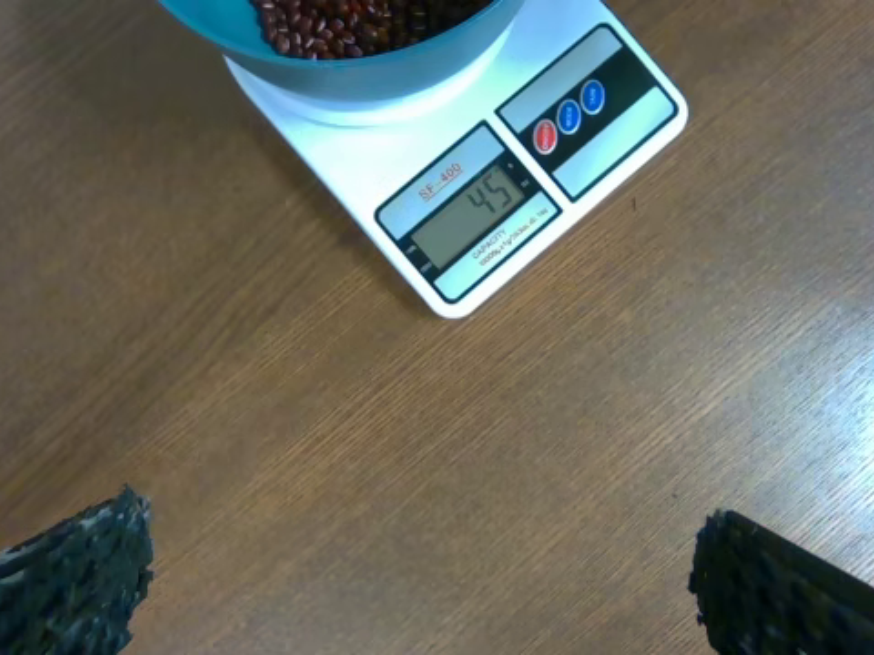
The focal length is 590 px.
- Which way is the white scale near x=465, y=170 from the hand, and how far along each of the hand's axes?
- right by 1.5 centimetres / up by 1.9 centimetres / forward by 20.3 centimetres
